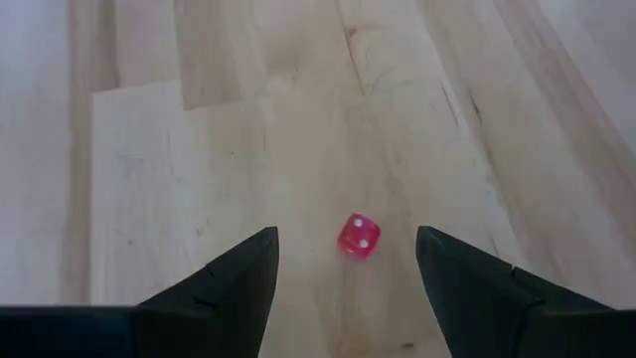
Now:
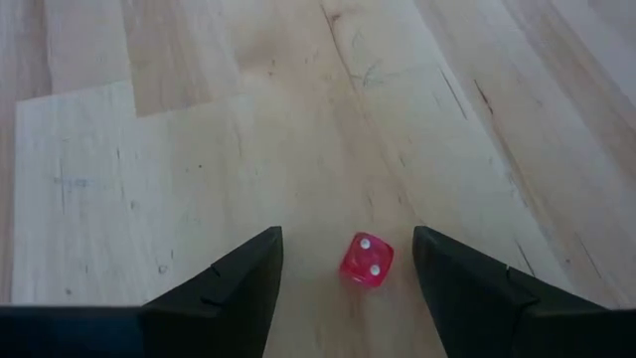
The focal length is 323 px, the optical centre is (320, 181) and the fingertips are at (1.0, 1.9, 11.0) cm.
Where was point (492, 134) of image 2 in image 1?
[478, 140]
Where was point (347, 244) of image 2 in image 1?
[343, 223]
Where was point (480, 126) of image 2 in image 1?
[469, 132]
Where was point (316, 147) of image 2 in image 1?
[326, 144]
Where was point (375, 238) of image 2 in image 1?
[366, 218]
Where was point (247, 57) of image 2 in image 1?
[275, 64]
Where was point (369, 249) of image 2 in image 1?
[360, 227]
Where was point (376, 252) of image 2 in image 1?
[366, 229]
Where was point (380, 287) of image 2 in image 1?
[367, 257]
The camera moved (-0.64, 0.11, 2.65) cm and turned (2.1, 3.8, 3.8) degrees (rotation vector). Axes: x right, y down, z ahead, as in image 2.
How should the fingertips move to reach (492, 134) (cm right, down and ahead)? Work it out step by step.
Same point in image 1: (478, 140)
Lens distortion: small
Corrected for the turn = (478, 140) rotated by (-2.1, -3.8, -3.8) degrees = (449, 144)
Parallax in x = 449 − 492 = -43 px
Pixels from centre = 449 − 320 = 129 px
Depth = (focal length × move right − pixels from centre × move ahead) / parallax = (323 × (-0.64) − 129 × 2.65) / (-43) = (-206.72 − 341.85) / (-43) = -548.57 / (-43) = 12.8 cm
Right of the camera = (x − centre x) × depth / focal length = (492 − 320) × 12.8 / 323 = 6.8 cm
Down from the camera = (y − centre y) × depth / focal length = (134 − 181) × 12.8 / 323 = -1.9 cm
Offset = (right, down, depth) − fingertips = (6.8, -1.9, 12.8) − (1.0, 1.9, 11.0) = (5.8, -3.8, 1.8) cm
Is that point where the fingertips would close? no
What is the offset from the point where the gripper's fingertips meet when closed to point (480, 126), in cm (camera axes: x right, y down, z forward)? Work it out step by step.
Same point in image 1: (469, 132)
Lens distortion: small
Corrected for the turn = (469, 132) rotated by (-2.1, -3.8, -3.8) degrees = (440, 136)
Parallax in x = 440 − 480 = -40 px
Pixels from centre = 440 − 320 = 120 px
Depth = (focal length × move right − pixels from centre × move ahead) / parallax = (323 × (-0.64) − 120 × 2.65) / (-40) = (-206.72 − 318) / (-40) = -524.72 / (-40) = 13.1 cm
Right of the camera = (x − centre x) × depth / focal length = (480 − 320) × 13.1 / 323 = 6.5 cm
Down from the camera = (y − centre y) × depth / focal length = (126 − 181) × 13.1 / 323 = -2.2 cm
Offset = (right, down, depth) − fingertips = (6.5, -2.2, 13.1) − (1.0, 1.9, 11.0) = (5.5, -4.1, 2.1) cm
Is that point where the fingertips would close? no
